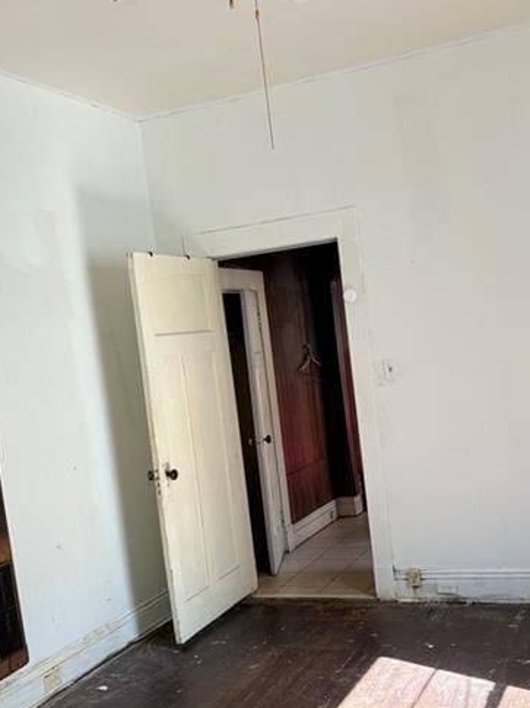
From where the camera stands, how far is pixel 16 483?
3.50 meters

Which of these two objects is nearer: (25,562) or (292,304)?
(25,562)

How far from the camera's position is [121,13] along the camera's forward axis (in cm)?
318

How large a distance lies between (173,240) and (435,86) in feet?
5.56

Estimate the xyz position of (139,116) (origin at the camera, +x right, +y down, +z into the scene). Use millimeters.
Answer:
(-713, -1357, 4607)

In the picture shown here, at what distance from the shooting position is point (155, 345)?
3.98m

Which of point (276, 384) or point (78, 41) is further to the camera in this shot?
point (276, 384)

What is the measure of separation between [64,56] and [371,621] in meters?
3.08

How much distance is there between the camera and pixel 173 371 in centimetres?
411

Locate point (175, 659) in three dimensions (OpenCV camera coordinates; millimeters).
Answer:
(-440, 1512, 3818)

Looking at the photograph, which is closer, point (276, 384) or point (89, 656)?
point (89, 656)

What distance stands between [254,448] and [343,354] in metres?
1.60

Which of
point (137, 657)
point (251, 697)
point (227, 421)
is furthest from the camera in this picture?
point (227, 421)

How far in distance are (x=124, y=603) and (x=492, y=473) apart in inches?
80.3

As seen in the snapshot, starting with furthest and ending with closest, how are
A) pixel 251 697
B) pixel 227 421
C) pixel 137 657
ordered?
1. pixel 227 421
2. pixel 137 657
3. pixel 251 697

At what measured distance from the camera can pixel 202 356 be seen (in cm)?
440

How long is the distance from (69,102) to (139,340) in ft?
4.24

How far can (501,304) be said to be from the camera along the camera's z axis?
392cm

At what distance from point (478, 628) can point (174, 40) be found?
306cm

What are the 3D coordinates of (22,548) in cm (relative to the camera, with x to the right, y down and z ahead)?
(-107, 86, 348)

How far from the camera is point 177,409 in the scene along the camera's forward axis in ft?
13.5

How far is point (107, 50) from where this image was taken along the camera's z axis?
3.54 metres

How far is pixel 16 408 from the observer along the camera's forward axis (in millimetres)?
3555
